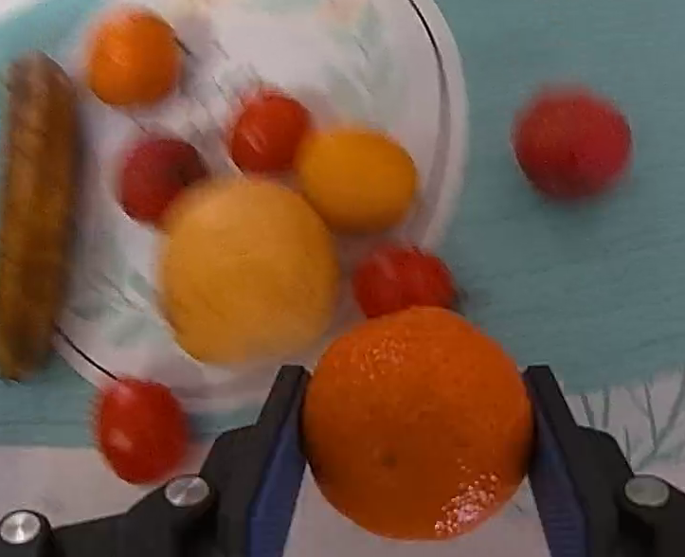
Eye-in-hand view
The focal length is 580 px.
How long would a straight line from the yellow fruit near (246,275) to the spot at (148,319) be, in centimetres? 7.7 cm
banana visible? Yes
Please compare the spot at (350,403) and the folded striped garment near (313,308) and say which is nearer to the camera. I'd need a view that shows the folded striped garment, and this one doesn't.
how far is it the spot at (56,447) to the spot at (84,90)
Answer in centimetres. 15.7 cm
From the camera, how far is the red fruit near (570,144), in centimetres? 14.6 cm
